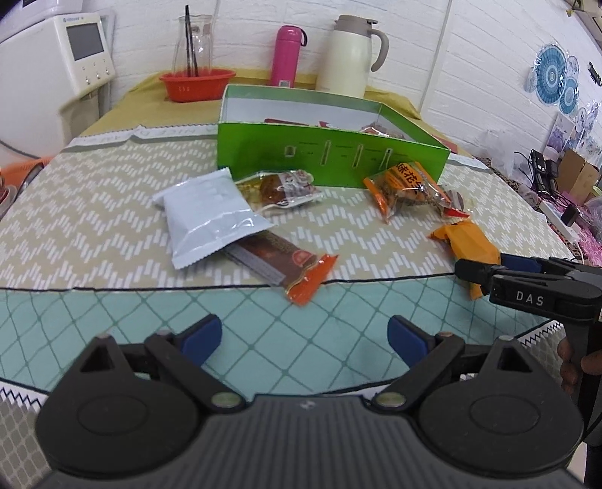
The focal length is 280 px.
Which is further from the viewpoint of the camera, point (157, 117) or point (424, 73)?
point (424, 73)

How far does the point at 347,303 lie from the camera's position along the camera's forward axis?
0.639ft

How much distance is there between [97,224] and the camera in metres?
0.204

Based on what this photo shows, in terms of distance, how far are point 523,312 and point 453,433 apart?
25.2 cm

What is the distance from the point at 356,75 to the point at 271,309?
0.644 m

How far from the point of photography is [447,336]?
96 millimetres

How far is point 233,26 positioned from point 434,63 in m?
0.617

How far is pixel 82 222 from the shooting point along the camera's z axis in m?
0.200

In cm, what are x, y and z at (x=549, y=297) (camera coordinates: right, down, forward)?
(14.8, 2.9, 12.5)

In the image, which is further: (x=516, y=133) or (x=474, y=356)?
(x=516, y=133)

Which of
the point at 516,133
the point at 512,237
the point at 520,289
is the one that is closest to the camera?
the point at 520,289

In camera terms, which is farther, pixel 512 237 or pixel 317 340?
pixel 512 237

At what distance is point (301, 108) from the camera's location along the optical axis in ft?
1.404

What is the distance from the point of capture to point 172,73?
48.5 cm

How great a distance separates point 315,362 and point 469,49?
1.046 meters

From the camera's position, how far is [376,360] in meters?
0.165

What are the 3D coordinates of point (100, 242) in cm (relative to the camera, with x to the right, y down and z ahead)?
(-17.9, -0.7, 19.0)

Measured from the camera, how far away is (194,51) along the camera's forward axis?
0.467 meters

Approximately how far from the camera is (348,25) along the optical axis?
20.30 inches

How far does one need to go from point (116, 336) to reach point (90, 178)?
0.762ft

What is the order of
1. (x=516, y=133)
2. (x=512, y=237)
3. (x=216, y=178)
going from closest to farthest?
(x=216, y=178) → (x=512, y=237) → (x=516, y=133)

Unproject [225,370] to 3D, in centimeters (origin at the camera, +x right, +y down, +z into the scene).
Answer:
(-4.8, 6.8, 14.4)

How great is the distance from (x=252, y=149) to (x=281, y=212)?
0.071 meters
